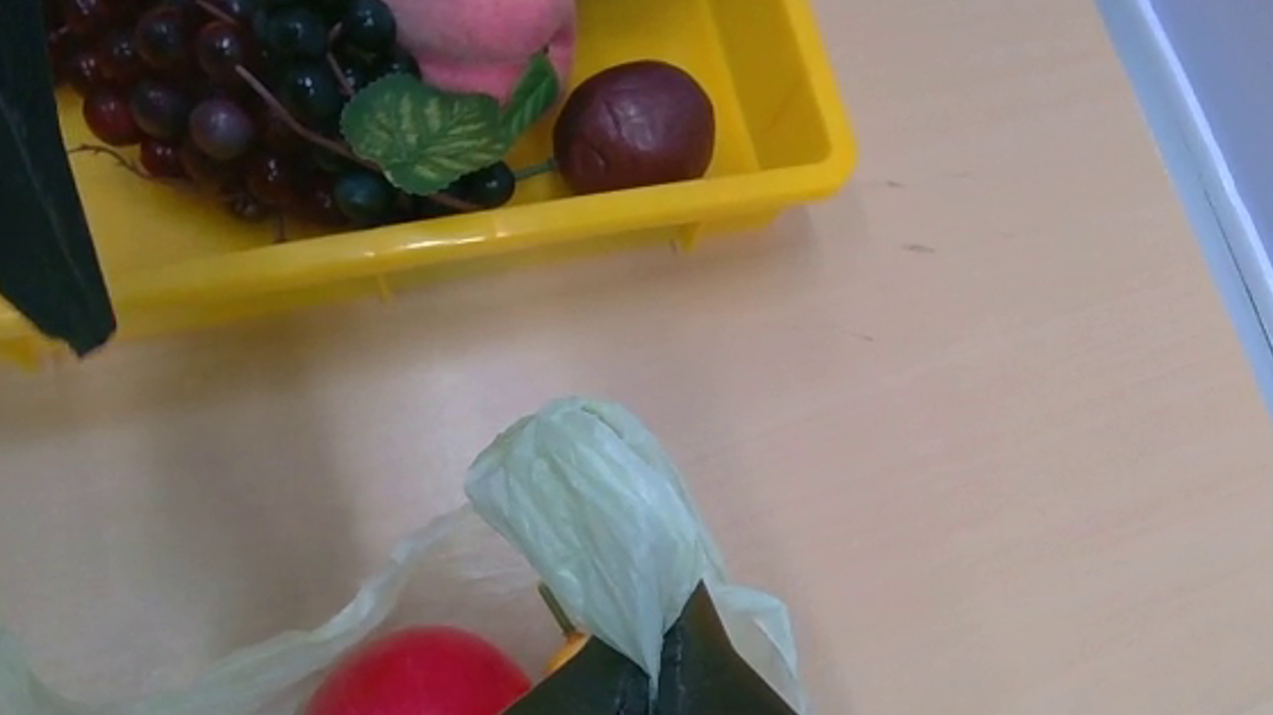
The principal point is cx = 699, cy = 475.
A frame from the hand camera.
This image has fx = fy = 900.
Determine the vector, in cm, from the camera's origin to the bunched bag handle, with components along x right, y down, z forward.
(-1.5, 0.4, 12.5)
